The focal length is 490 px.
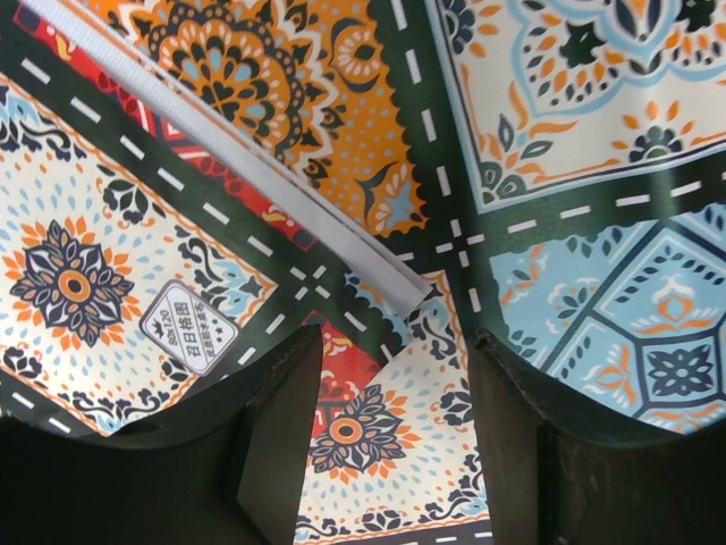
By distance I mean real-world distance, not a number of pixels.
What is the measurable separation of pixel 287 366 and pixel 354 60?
0.084 m

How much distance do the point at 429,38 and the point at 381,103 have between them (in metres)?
0.021

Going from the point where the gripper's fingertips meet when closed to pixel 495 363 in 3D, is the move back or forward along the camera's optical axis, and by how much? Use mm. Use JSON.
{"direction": "back", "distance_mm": 42}

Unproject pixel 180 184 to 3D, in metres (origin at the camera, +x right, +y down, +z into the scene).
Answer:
(-0.056, -0.027, 0.156)

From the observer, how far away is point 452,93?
13.4 centimetres

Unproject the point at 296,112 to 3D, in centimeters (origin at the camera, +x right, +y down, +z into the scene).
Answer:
(-1.9, -4.6, 14.4)

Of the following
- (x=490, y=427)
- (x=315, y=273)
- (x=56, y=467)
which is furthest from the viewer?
(x=315, y=273)

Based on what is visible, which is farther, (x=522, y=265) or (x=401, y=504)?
(x=401, y=504)

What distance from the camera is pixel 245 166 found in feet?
0.497

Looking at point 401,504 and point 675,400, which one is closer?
point 675,400

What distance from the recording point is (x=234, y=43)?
5.50 inches

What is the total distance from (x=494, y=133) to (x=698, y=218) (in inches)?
2.51

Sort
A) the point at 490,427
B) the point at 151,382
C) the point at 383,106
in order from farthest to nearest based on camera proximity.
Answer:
the point at 151,382 → the point at 383,106 → the point at 490,427

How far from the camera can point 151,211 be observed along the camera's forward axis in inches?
6.33

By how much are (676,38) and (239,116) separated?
0.120 metres

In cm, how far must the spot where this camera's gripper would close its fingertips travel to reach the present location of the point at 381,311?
1.4

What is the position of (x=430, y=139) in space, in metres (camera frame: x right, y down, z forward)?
(0.019, -0.038, 0.139)

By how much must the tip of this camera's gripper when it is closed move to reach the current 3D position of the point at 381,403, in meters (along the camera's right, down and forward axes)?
(-0.002, 0.027, 0.025)

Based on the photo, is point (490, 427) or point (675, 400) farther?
point (675, 400)

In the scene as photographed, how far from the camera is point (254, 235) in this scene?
0.158 m

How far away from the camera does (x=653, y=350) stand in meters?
0.148

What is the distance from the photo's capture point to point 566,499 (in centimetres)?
6.0

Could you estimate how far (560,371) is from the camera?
0.158 m

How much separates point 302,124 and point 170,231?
0.056 meters

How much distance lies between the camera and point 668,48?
0.391 feet

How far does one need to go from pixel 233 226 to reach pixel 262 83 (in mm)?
44

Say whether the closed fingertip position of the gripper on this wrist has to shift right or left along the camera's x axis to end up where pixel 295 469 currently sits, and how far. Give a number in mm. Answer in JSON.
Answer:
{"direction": "left", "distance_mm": 24}
